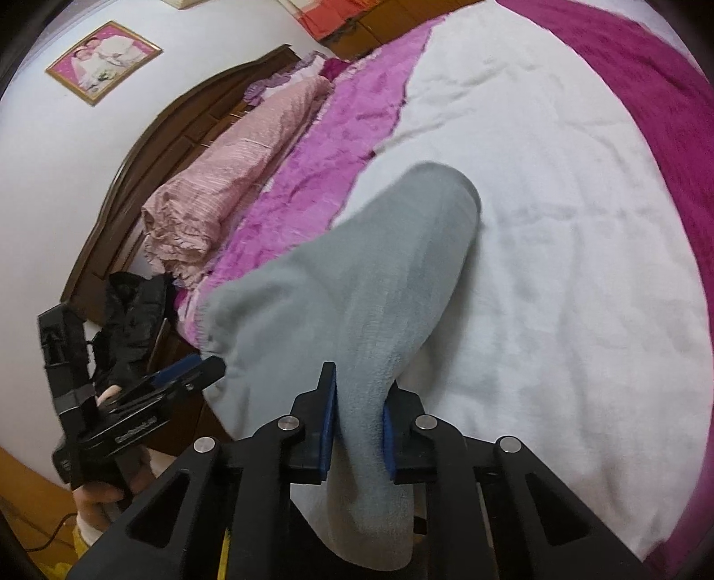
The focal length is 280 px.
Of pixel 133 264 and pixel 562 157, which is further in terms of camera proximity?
pixel 133 264

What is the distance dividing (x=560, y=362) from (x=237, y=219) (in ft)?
2.298

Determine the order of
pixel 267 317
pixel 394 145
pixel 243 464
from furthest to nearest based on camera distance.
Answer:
pixel 394 145 > pixel 267 317 > pixel 243 464

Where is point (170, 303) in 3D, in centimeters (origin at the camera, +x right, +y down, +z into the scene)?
(-59.8, 3.8, 73.7)

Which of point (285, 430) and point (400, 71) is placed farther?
point (400, 71)

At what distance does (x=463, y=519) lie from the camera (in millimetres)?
40

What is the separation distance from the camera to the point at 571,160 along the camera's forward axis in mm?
117

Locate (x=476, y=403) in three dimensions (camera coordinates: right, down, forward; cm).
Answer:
(5.1, 4.8, 10.2)

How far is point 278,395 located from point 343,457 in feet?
0.364

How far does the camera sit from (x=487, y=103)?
0.676 feet

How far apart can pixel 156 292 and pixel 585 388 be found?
3.255 ft

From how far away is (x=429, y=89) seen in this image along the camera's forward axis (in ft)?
1.065

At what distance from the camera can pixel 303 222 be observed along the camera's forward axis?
331 mm

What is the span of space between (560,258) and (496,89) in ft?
0.767

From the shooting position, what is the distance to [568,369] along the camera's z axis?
0.081m

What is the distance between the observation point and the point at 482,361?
10.9 centimetres

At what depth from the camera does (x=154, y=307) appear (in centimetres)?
70.1

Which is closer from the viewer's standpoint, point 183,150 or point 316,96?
point 316,96

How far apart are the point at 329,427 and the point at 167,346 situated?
855 millimetres

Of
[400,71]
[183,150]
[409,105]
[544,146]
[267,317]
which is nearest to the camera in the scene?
[544,146]

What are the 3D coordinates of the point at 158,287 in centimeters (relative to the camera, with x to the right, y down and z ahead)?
(-65.0, -1.3, 73.8)

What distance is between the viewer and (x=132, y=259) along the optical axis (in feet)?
2.736

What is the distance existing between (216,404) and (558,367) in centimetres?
29.8
